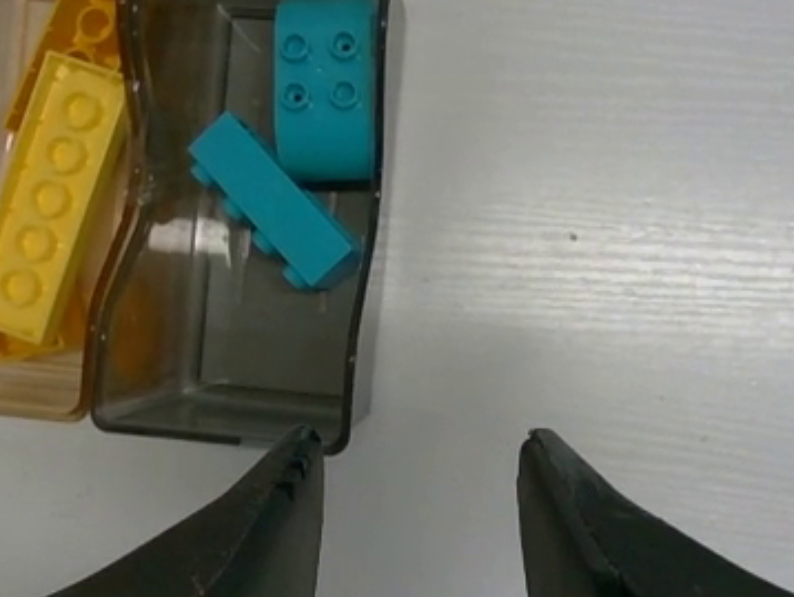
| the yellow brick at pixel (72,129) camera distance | 0.296 m |
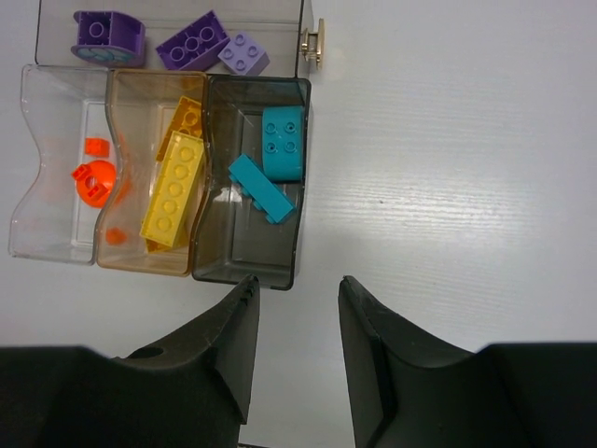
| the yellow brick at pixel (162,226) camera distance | 0.315 m |
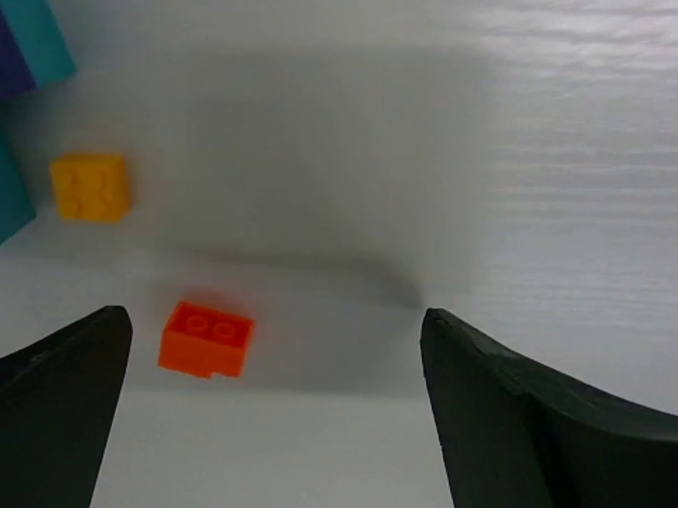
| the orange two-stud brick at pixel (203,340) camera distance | 0.160 m |
